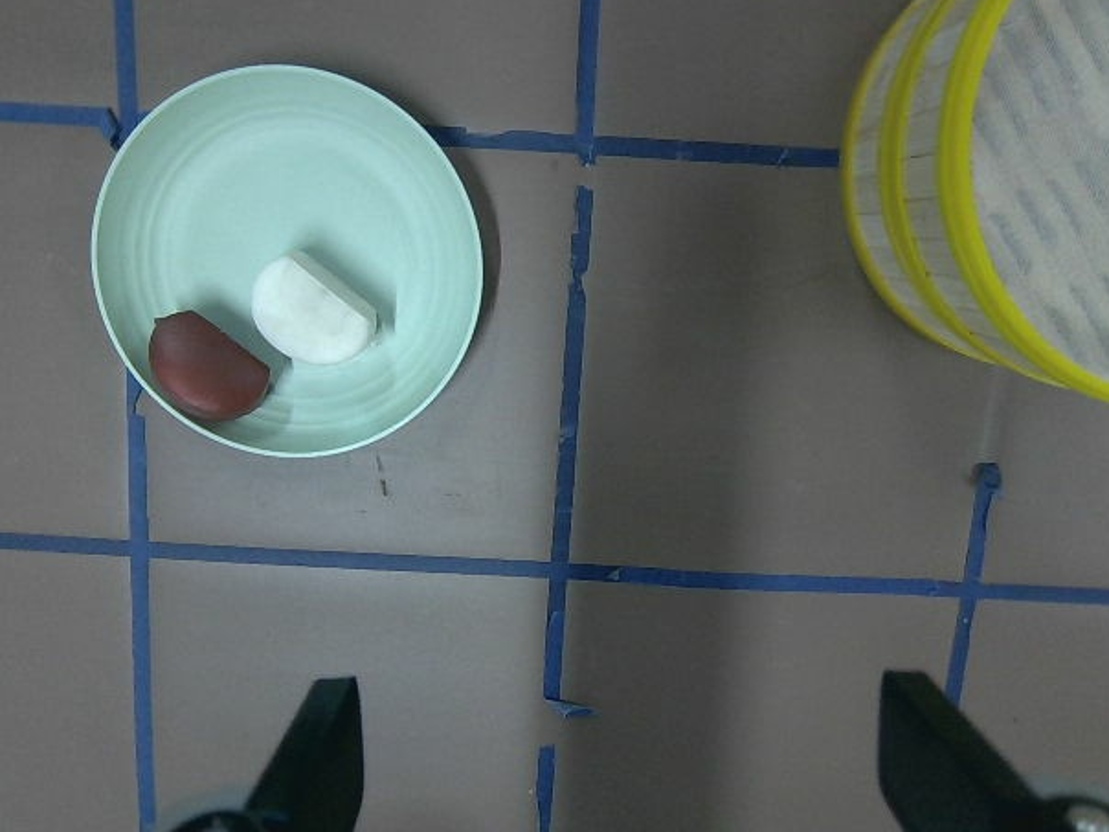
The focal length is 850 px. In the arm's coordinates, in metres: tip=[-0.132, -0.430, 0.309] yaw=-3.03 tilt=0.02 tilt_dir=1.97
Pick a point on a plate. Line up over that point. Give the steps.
Plate: at (285, 155)
Going straight down, the gripper lands at: (570, 419)
Offset right in the image ~ -0.148 m
Offset up in the image ~ 0.146 m
Image right, in the arm's axes = (cos(yaw), sin(yaw)) = (cos(-3.03), sin(-3.03)) = (-0.994, -0.111)
Image up, in the arm's axes = (-sin(yaw), cos(yaw)) = (0.111, -0.994)
Move = offset right * image right + offset up * image up = -0.148 * (-0.994, -0.111) + 0.146 * (0.111, -0.994) = (0.163, -0.129) m
New position = tip + move = (-0.132, -0.430) + (0.163, -0.129) = (0.031, -0.559) m
Distance to move = sqrt(0.163**2 + (-0.129)**2) = 0.208 m
Lined up to begin with (within 0.02 m)? 0.208 >= 0.02, so no
